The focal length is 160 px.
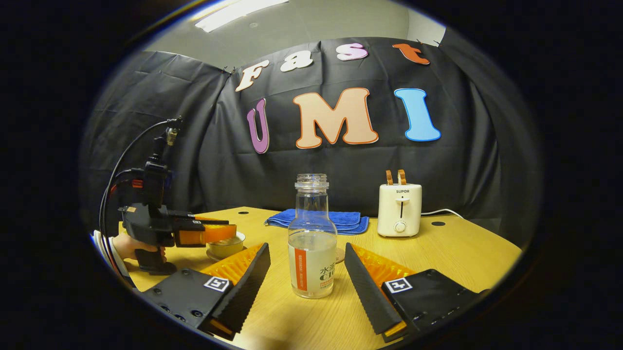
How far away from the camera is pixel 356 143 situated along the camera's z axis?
0.61 meters

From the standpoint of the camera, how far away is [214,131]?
98.6 cm

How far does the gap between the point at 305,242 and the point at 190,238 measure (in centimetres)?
20.1

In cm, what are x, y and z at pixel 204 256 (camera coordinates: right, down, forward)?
(-23.9, 19.6, 24.6)

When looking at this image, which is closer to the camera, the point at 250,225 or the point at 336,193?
the point at 250,225

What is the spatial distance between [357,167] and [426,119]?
39.9 centimetres

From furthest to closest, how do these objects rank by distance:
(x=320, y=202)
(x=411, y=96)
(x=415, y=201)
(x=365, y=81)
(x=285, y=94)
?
(x=285, y=94), (x=365, y=81), (x=411, y=96), (x=415, y=201), (x=320, y=202)

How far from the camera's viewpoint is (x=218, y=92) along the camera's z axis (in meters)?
1.01

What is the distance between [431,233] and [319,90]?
0.83m

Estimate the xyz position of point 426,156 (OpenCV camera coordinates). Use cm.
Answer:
(45.7, -10.6, 49.8)

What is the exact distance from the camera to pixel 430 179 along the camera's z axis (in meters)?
0.50

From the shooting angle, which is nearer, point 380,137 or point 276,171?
point 380,137

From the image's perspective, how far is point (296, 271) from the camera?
0.15 meters

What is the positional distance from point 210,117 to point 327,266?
4.552ft

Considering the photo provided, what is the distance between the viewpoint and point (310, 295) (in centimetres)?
15.1

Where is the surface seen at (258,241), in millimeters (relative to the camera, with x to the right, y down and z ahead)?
(-145, 189, 375)

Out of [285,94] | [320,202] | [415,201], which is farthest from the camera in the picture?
[285,94]

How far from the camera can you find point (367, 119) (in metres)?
0.58

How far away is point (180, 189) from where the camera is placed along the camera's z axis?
845 millimetres

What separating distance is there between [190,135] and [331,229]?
1.29 meters

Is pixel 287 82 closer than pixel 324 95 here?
No

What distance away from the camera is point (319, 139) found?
0.67 m

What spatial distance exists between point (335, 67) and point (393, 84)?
1.112 feet
